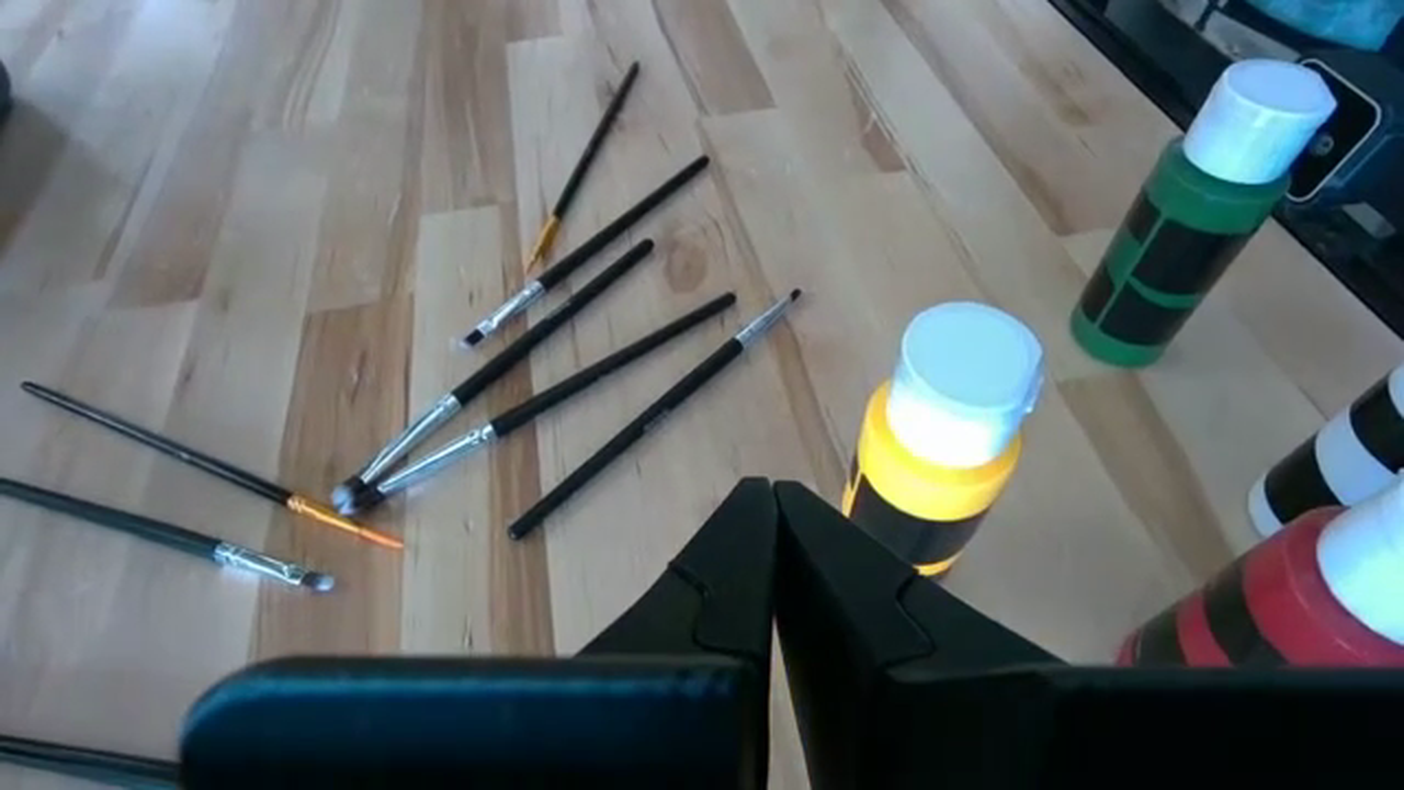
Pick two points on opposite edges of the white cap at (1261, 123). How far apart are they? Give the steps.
Actual span: about 2.8 cm
Edges: (1214, 88), (1300, 152)
Span in pixels = sqrt((1300 - 1214)^2 + (152 - 88)^2) = 107 px
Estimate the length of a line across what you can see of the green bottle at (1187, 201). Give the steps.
Actual span: about 3.4 cm
Edges: (1151, 174), (1243, 245)
Span in pixels = sqrt((1243 - 1151)^2 + (245 - 174)^2) = 116 px
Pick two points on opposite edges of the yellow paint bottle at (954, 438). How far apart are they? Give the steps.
Actual span: about 3.2 cm
Edges: (873, 397), (1012, 468)
Span in pixels = sqrt((1012 - 873)^2 + (468 - 397)^2) = 156 px
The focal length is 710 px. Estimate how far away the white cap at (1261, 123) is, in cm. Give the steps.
Depth = focal length * actual span / span in pixels = 710 * 2.8 / 107 = 18.6 cm
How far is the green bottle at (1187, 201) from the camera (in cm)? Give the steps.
Depth = focal length * actual span / span in pixels = 710 * 3.4 / 116 = 20.8 cm
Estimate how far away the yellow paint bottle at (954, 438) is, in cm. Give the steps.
Depth = focal length * actual span / span in pixels = 710 * 3.2 / 156 = 14.6 cm
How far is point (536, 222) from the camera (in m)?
0.31
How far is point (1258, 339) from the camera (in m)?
0.26
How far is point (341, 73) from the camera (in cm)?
38.8
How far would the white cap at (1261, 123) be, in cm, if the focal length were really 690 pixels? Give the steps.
Depth = focal length * actual span / span in pixels = 690 * 2.8 / 107 = 18.1 cm
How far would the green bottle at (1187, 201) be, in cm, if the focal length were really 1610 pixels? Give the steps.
Depth = focal length * actual span / span in pixels = 1610 * 3.4 / 116 = 47.2 cm
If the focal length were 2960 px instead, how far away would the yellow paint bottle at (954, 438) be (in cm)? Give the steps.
Depth = focal length * actual span / span in pixels = 2960 * 3.2 / 156 = 60.7 cm
